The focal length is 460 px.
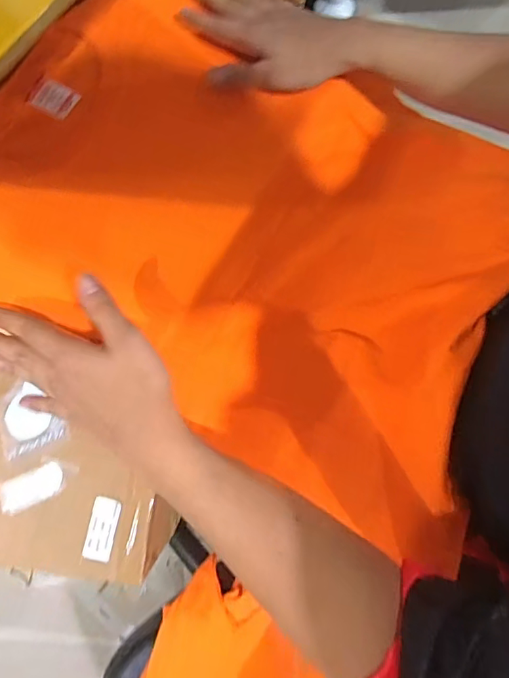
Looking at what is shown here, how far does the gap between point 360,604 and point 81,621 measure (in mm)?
987

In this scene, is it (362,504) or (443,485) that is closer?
(443,485)

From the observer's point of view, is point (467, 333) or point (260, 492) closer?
point (260, 492)

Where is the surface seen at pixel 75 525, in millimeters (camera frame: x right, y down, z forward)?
(-220, 213, 632)

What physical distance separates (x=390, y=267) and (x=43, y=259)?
1.123 feet

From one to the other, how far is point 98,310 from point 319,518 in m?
0.224

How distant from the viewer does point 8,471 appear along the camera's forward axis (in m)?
0.633

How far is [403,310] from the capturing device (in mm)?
472

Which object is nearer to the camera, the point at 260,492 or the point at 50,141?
the point at 260,492

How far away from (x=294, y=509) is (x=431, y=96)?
373mm

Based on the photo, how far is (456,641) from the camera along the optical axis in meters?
0.312

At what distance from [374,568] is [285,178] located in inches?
12.32

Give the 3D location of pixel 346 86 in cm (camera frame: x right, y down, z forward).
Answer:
(9.3, -25.3, 41.7)

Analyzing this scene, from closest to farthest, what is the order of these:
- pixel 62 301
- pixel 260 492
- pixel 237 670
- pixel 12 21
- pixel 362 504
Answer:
1. pixel 12 21
2. pixel 260 492
3. pixel 62 301
4. pixel 362 504
5. pixel 237 670

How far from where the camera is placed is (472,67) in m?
0.374

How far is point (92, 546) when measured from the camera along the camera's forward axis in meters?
0.632

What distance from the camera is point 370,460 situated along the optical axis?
0.473m

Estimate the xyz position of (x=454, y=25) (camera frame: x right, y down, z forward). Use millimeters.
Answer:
(630, -982, 1270)

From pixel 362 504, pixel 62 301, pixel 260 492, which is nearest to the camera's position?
pixel 260 492

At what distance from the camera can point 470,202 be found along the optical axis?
0.477 meters

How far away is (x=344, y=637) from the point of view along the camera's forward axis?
34.7 centimetres

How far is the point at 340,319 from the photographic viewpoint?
495 millimetres

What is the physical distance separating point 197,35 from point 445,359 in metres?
0.393
